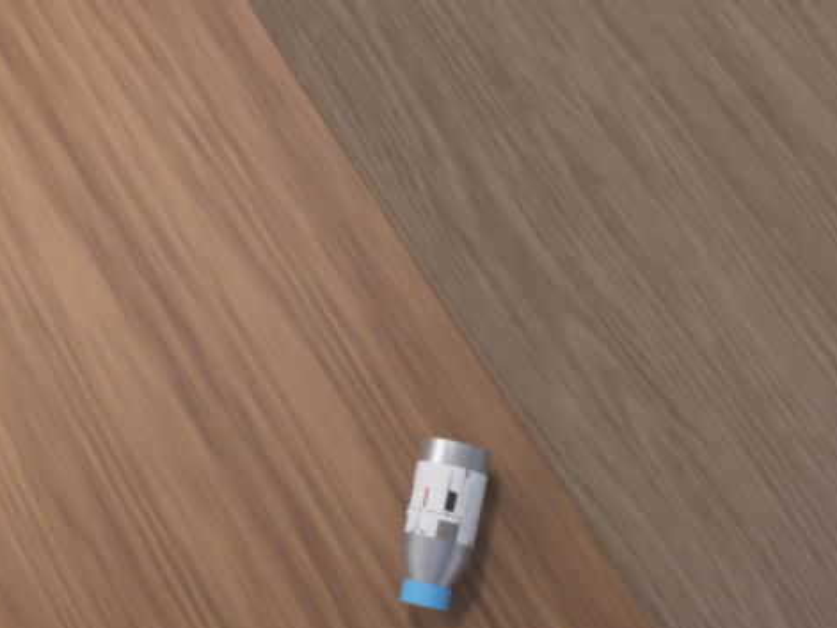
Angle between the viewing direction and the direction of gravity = 15 degrees
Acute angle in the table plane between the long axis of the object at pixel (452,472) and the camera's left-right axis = 77 degrees
